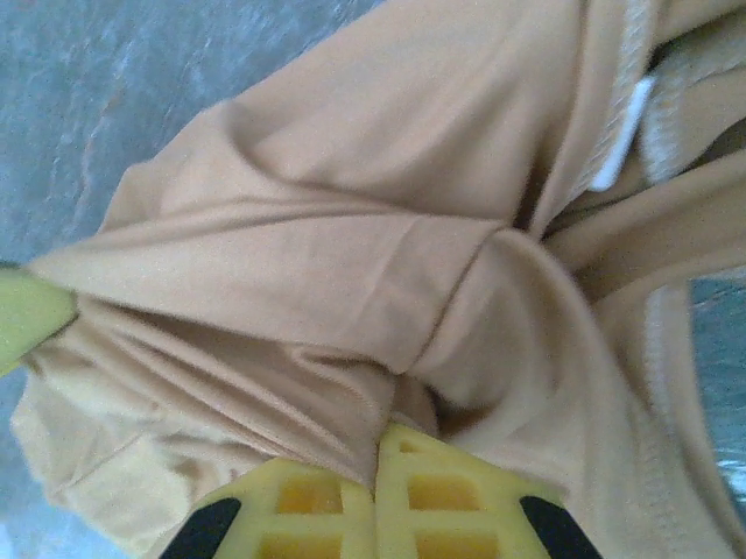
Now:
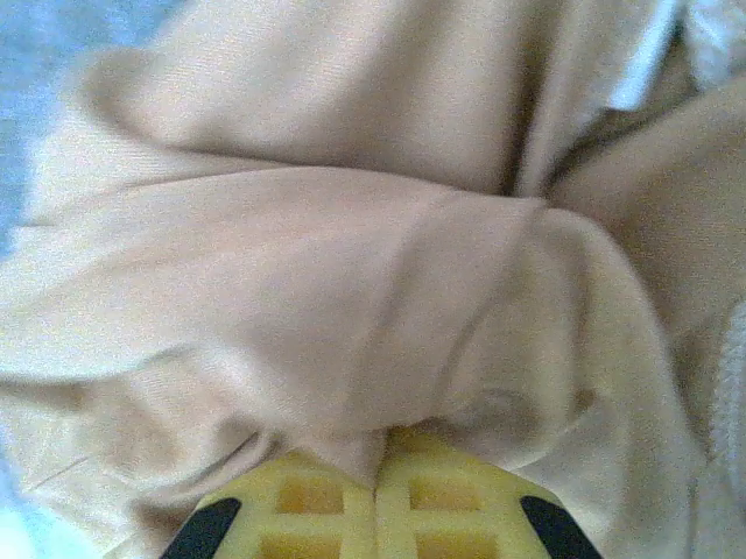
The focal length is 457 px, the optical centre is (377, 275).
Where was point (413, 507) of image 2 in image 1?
on the gripper
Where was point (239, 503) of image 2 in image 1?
on the gripper
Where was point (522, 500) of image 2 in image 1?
on the gripper
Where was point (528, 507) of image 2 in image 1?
on the gripper
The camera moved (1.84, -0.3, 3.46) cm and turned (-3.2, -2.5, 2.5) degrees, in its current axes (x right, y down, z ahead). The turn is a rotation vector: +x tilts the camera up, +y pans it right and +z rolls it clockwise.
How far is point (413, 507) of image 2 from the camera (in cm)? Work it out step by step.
In image 1: it moves with the camera, so can't triangulate
Estimated depth ~ 6.3 cm
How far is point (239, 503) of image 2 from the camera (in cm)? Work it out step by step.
In image 1: it moves with the camera, so can't triangulate
Estimated depth ~ 6.2 cm
